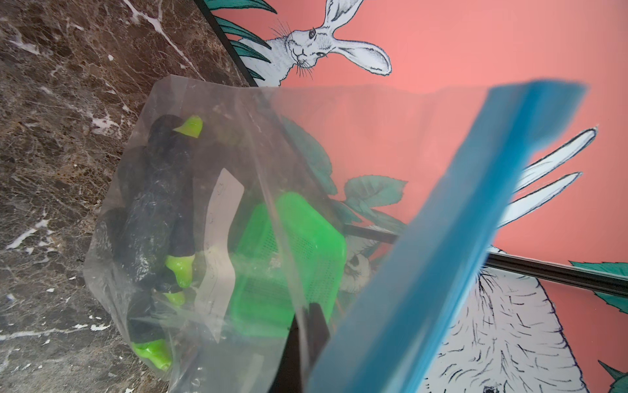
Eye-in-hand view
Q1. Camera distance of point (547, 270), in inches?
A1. 23.4 inches.

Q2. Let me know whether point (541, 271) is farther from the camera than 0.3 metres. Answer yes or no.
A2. yes

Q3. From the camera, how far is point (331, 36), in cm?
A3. Looks like 38.7 centimetres.

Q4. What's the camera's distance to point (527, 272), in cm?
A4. That's 61.4 centimetres.

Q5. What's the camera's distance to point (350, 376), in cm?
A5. 5.4 centimetres.

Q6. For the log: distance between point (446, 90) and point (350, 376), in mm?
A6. Just about 436 millimetres.

